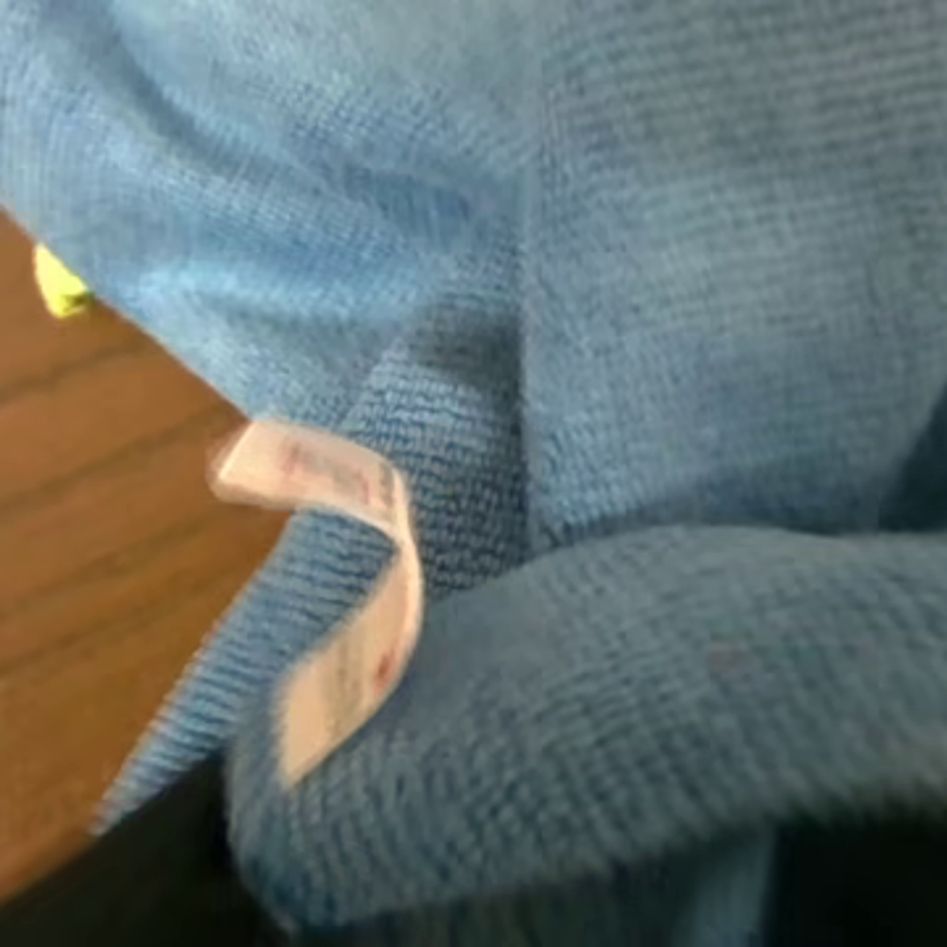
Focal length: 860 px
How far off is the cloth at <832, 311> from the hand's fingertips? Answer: 5.9 cm
